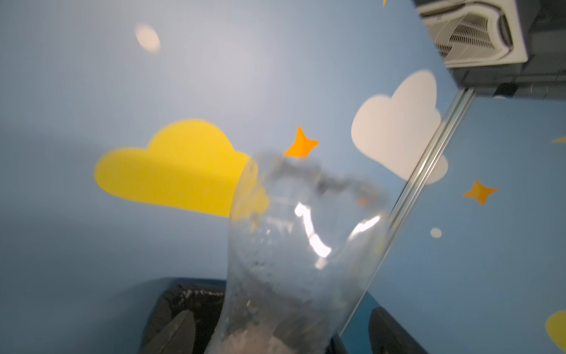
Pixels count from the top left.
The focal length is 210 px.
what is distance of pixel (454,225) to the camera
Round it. 55 cm
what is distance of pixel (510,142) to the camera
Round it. 51 cm
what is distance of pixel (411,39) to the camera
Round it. 41 cm
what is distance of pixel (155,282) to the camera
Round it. 32 cm
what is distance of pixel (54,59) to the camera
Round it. 20 cm
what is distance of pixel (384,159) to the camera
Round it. 51 cm
